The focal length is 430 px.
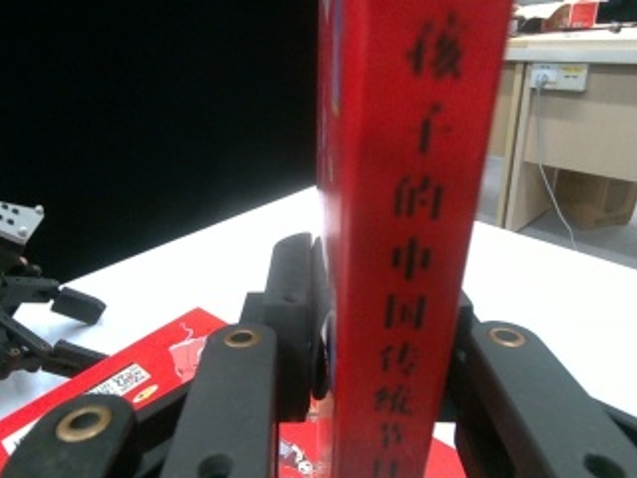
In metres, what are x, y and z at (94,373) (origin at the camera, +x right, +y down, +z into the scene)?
(-0.155, 0.093, 0.294)

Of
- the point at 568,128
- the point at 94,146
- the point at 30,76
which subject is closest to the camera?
the point at 30,76

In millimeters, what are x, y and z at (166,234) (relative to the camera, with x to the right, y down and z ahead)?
(-444, -15, 1251)

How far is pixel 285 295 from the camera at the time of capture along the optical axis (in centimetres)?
8.1

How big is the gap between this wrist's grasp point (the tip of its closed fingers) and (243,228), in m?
0.434

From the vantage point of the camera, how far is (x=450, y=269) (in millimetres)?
53

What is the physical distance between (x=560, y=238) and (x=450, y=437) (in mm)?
1722

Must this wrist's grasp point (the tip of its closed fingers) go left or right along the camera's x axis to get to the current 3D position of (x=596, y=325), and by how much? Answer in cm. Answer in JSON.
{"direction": "right", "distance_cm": 20.8}

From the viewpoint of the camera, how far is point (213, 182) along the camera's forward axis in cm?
131.8

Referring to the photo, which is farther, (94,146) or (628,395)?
(94,146)

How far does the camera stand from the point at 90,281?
449mm

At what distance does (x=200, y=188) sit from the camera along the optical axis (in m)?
1.287

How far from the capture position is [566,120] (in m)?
1.457

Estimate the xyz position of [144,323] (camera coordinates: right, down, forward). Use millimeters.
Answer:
(-155, 75, 380)

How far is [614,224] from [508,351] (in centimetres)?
211.3

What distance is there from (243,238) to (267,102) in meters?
0.964

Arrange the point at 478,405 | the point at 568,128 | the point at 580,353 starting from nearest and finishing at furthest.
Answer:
1. the point at 478,405
2. the point at 580,353
3. the point at 568,128

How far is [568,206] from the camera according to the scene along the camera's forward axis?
72.32 inches

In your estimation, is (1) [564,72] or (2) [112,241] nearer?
(2) [112,241]

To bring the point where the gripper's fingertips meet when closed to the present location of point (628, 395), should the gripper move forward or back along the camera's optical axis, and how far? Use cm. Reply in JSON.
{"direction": "forward", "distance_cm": 16.5}

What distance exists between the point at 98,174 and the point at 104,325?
81.8 centimetres

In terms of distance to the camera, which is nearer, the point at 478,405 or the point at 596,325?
the point at 478,405

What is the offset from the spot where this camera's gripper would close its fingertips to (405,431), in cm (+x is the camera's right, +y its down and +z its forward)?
(0.7, 2.3, -4.6)

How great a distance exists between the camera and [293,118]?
4.777 feet

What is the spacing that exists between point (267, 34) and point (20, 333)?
1228 millimetres

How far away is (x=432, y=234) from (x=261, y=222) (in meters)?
0.503

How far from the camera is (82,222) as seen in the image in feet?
3.527
